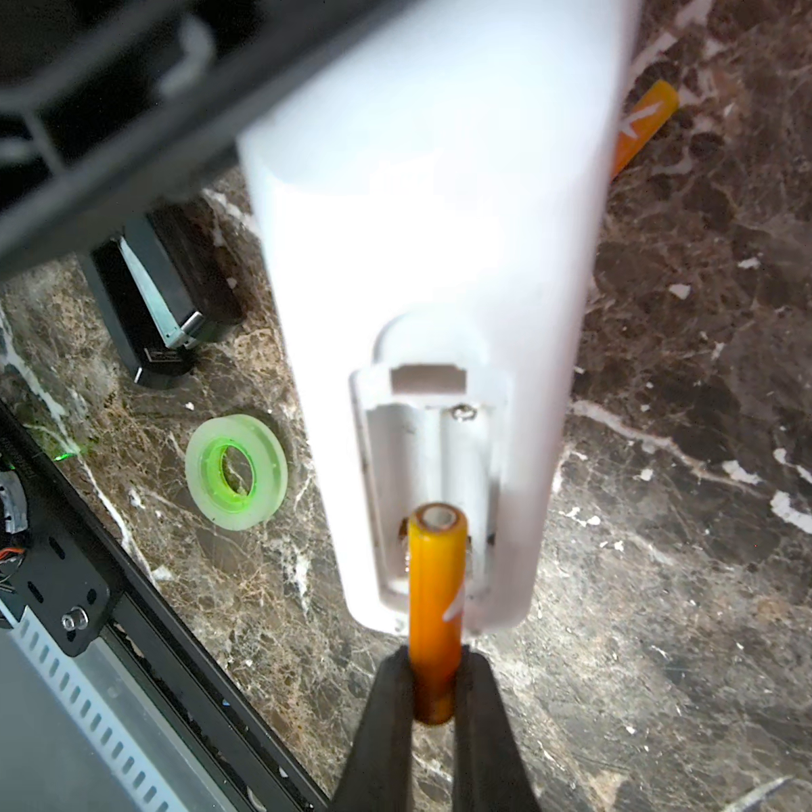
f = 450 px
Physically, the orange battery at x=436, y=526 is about 1.7 inches in length.
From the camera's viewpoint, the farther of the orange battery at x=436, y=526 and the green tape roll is the green tape roll.
